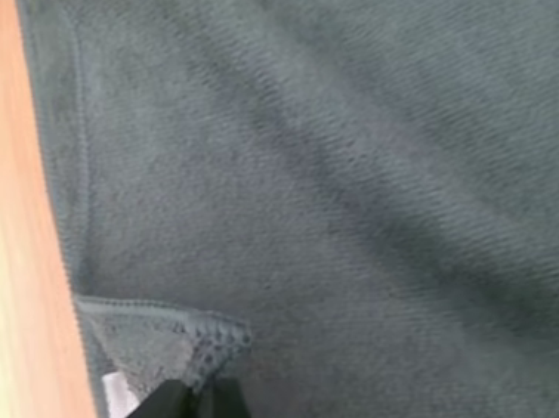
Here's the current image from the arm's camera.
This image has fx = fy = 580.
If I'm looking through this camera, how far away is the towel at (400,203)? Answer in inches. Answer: 7.8
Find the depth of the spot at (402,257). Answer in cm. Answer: 19.5
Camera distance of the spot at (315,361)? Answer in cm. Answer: 19.4
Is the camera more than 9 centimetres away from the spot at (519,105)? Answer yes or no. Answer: yes
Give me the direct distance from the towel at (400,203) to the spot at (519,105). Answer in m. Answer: 0.051
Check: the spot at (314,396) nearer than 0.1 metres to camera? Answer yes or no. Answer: no
